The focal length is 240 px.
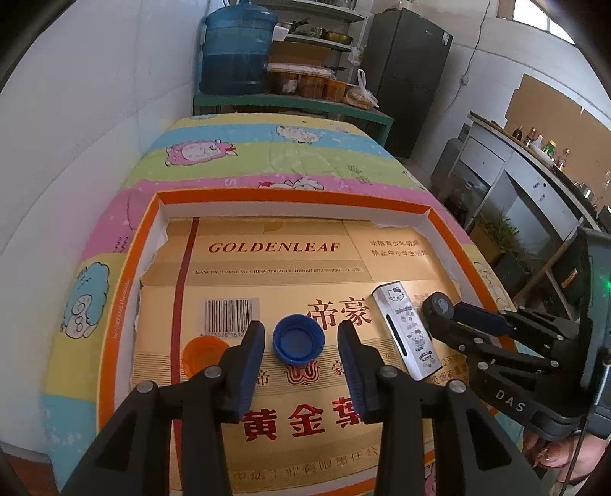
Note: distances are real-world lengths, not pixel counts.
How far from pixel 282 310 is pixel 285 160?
252 mm

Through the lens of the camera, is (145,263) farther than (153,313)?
Yes

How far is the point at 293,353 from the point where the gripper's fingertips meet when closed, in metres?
0.017

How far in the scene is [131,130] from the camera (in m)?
0.245

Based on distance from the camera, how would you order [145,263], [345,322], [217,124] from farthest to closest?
[217,124], [145,263], [345,322]

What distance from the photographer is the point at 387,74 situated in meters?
1.272

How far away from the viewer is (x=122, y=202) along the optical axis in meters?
0.210

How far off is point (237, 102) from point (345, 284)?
81.7 centimetres

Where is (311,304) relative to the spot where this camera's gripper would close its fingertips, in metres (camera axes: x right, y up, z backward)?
(0.007, 0.008, -0.032)

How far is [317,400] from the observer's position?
12.4 centimetres

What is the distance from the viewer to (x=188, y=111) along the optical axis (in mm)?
581

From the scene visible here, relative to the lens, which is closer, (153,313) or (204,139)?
(153,313)

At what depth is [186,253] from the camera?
0.174m

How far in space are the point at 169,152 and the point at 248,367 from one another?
1.224 ft

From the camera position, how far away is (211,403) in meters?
0.061

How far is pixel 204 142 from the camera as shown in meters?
0.343

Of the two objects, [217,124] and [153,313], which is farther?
[217,124]

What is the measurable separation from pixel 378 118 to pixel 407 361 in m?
0.982

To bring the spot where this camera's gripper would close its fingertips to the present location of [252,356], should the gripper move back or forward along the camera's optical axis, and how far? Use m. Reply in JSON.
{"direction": "back", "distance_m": 0.036}

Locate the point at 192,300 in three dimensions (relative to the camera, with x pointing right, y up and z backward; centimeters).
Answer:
(-7.4, -2.3, -14.5)

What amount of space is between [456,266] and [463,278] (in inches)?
0.62

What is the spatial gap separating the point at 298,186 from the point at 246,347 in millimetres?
224

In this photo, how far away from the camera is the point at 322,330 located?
0.137 meters

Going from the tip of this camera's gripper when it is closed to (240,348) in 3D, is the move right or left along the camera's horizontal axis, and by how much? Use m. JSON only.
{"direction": "left", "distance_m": 0.026}

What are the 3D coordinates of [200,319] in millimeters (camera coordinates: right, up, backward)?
(-65, -34, -138)

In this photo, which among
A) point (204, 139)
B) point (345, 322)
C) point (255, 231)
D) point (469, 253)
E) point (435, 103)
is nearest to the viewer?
point (345, 322)

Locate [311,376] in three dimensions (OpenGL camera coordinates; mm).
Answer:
(6, -67, -133)
